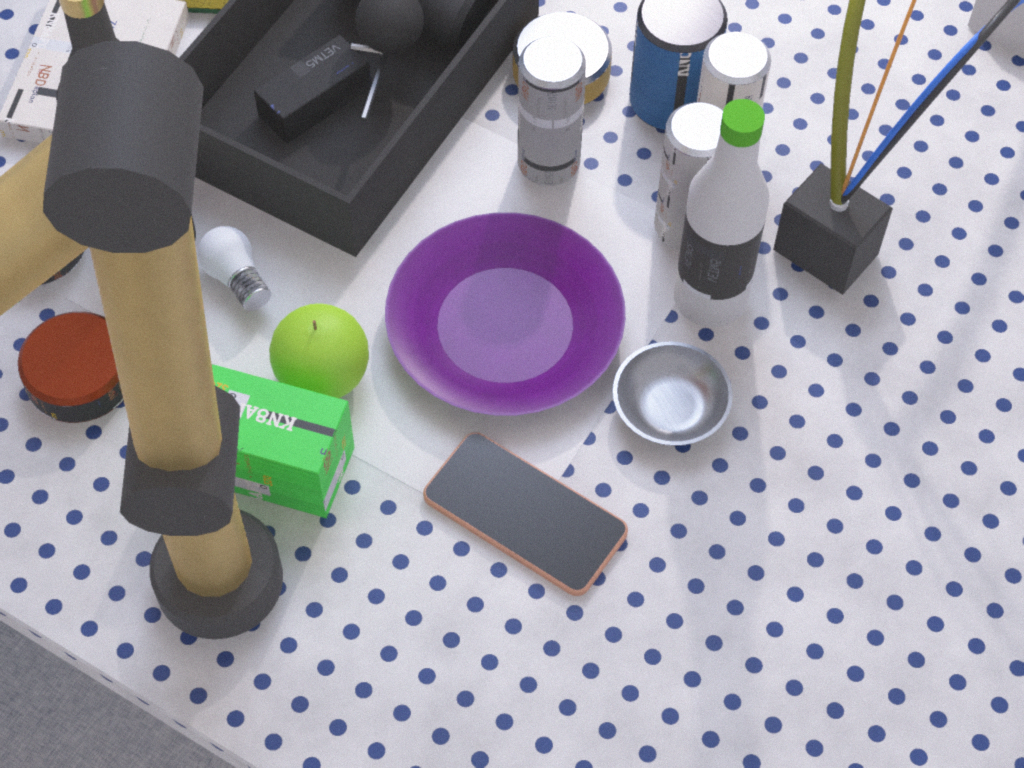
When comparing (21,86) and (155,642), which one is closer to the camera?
(155,642)

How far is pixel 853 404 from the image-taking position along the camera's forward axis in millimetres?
1447

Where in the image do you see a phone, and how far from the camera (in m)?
(526,513), 1.388 m

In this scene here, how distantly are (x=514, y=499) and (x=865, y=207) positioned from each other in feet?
1.189

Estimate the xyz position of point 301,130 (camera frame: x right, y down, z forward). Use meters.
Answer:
(-0.178, -0.214, 1.568)

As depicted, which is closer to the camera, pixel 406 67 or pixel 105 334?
pixel 105 334

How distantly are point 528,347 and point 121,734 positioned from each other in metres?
1.037

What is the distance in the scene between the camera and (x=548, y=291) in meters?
1.493

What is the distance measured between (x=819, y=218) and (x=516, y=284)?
0.808 feet

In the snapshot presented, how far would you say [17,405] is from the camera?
4.732 ft

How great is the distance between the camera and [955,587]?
1.370m

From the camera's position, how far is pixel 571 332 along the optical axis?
1.474 m

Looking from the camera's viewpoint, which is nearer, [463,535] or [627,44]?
[463,535]

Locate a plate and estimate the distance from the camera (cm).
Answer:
(505, 313), 148.2 cm

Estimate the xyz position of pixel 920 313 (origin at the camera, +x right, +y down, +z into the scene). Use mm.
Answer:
(328, -57, 1490)

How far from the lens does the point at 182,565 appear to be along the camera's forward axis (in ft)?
4.223

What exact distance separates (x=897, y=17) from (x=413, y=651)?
731 millimetres

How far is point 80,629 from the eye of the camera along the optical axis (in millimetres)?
1348

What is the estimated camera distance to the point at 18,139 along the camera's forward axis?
5.160 feet
